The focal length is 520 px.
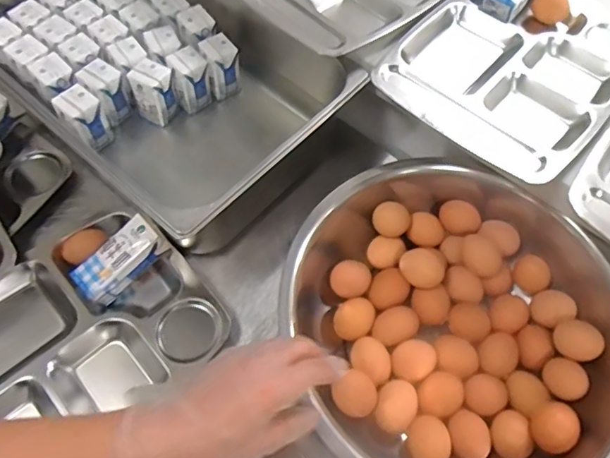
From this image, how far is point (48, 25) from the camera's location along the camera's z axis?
2.322 ft

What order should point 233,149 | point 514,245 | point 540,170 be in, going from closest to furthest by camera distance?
point 540,170, point 514,245, point 233,149

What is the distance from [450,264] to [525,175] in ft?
0.499

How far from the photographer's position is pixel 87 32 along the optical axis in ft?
2.347

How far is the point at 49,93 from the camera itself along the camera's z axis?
67.3 centimetres

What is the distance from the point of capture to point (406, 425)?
0.553 meters

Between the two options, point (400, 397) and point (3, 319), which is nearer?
point (400, 397)

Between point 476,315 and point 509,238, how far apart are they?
4.02 inches

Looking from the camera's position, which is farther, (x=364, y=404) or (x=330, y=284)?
(x=330, y=284)

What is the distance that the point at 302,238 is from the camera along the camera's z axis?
1.882 feet

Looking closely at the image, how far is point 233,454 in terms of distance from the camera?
0.398 m

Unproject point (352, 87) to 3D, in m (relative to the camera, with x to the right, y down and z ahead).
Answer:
(0.060, -0.179, 0.632)

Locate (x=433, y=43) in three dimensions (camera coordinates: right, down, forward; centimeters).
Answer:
(17.1, -24.6, 65.3)

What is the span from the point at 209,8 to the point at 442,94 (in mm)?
394

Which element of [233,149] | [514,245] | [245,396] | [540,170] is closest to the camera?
[245,396]

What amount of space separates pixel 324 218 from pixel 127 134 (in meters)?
0.321

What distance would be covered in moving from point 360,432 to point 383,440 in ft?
0.085

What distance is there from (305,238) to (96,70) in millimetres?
366

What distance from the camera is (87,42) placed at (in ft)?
2.297

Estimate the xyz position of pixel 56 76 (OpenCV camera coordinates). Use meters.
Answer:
(-0.321, -0.199, 0.670)

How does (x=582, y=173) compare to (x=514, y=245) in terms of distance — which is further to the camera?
(x=514, y=245)

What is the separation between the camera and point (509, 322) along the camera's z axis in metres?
0.596

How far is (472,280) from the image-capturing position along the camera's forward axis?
24.70 inches
